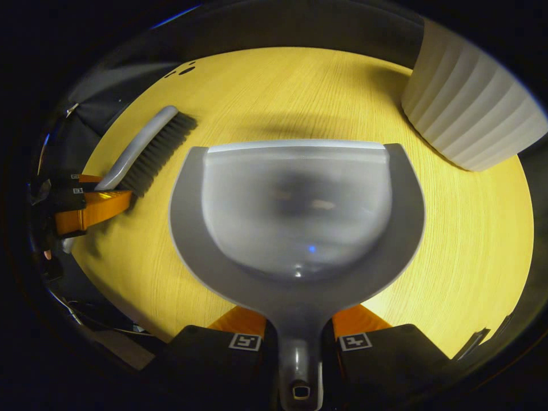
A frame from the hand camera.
(1) Report the depth value at the spot at pixel <353, 305>. Give it in cm. A rough figure will do. Number only.
Solution: 9
(2) 20 cm — is the spot at pixel <351, 248> closer than that to the camera? True or false?
Solution: true
(3) delta depth the spot at pixel <394, 161> vs the spot at pixel <339, 300>, in cm? A rough figure will do. Number only.
Solution: 4
(4) i need the depth for the spot at pixel <316, 106>
Give it in cm. A rough figure will do. Number only.
Solution: 19
